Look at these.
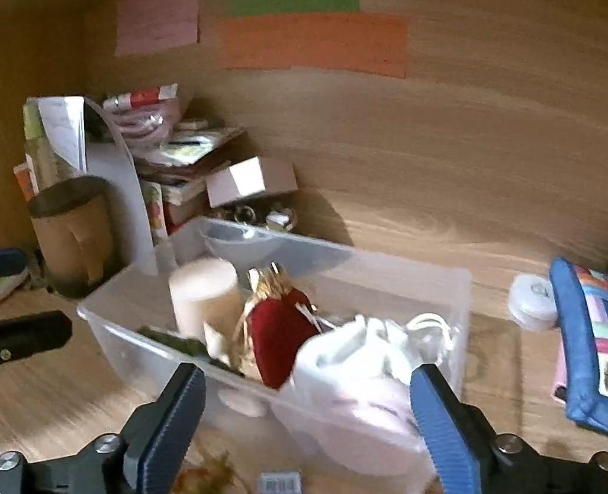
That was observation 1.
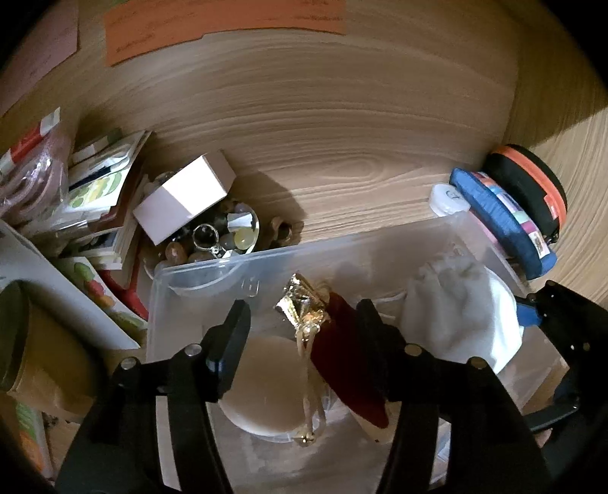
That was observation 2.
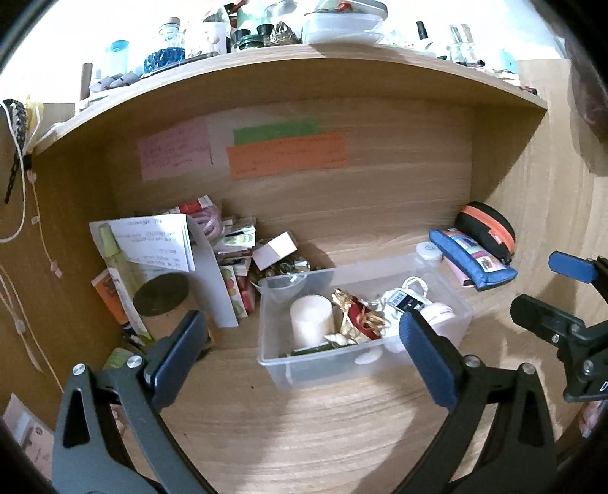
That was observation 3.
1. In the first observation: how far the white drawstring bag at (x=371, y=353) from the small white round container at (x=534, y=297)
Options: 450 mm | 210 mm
210 mm
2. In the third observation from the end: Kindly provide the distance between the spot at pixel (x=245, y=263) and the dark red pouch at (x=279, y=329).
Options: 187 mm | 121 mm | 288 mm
121 mm
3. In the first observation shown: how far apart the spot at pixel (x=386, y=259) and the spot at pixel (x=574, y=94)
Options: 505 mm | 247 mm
247 mm
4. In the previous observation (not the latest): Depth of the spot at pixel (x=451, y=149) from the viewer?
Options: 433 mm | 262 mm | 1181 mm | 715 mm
262 mm
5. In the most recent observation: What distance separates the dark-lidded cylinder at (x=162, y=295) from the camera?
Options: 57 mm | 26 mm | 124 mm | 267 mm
267 mm
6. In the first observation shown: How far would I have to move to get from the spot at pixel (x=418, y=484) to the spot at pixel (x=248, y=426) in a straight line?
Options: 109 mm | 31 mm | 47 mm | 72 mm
109 mm
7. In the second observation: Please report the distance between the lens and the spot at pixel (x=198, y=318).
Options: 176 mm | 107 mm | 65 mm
176 mm
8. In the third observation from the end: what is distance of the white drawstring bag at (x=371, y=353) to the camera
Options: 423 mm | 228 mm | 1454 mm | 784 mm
228 mm
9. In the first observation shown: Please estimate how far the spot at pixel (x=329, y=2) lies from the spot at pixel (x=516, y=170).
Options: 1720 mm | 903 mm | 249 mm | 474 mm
249 mm
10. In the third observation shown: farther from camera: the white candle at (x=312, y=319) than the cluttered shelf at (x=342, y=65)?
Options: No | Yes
Yes
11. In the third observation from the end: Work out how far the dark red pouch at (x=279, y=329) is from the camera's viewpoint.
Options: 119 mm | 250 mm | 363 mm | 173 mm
250 mm
